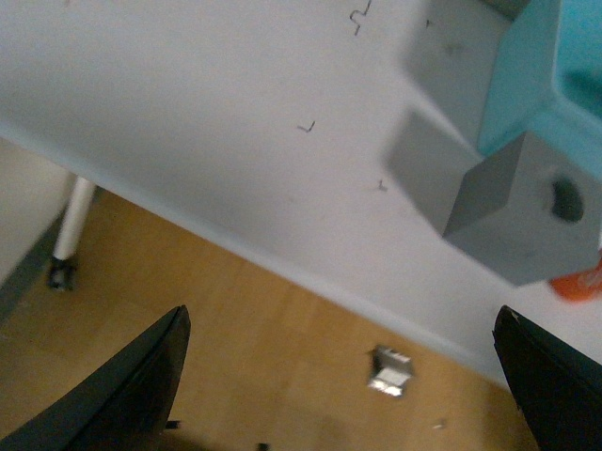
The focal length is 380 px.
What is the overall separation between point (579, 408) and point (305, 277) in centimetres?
23.7

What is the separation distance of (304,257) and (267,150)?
103 millimetres

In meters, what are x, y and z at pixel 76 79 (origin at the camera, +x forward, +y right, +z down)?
(0.306, -0.184, -0.125)

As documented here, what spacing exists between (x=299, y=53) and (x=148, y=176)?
208 millimetres

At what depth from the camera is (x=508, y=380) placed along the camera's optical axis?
0.094 metres

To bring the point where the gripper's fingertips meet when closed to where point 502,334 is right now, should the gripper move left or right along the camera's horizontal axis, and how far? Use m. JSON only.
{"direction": "right", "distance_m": 0.044}

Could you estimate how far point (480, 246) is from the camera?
337mm

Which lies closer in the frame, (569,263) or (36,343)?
(569,263)

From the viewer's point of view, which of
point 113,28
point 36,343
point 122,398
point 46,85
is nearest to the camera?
point 122,398

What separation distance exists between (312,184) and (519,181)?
0.168 m

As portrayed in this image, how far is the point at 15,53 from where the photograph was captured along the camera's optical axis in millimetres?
298

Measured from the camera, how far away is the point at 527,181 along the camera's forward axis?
29.9 cm

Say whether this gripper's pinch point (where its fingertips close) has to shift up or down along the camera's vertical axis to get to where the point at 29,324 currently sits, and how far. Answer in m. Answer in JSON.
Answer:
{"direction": "down", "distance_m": 0.192}

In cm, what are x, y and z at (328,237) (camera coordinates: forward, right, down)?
(32.1, 2.4, 0.5)

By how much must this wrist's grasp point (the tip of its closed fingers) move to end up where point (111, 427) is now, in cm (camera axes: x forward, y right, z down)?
(-3.5, -4.3, 1.4)

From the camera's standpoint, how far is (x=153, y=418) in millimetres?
81

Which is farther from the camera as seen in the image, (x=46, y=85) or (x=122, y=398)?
(x=46, y=85)

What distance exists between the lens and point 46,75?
11.78 inches

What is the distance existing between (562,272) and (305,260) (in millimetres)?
218

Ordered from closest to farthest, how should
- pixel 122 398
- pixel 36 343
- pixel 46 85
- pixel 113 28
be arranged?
pixel 122 398, pixel 46 85, pixel 113 28, pixel 36 343

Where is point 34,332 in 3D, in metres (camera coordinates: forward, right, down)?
(0.846, -0.607, 0.230)

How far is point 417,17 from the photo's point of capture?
46.7cm

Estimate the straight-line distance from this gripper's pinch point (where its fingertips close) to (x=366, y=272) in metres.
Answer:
0.224

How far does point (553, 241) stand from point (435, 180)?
12.2 cm

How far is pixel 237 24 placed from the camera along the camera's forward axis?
377 millimetres

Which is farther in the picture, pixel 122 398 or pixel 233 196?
pixel 233 196

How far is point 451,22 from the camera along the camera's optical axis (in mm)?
486
